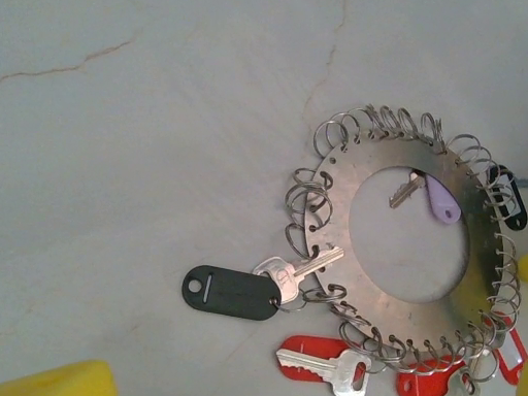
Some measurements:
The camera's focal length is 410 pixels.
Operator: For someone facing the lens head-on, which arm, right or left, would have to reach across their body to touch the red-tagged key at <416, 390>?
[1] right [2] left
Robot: 1
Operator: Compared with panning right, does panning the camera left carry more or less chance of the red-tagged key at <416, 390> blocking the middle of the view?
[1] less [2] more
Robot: 1
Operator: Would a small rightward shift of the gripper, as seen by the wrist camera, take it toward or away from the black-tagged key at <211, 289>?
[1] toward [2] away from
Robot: 2
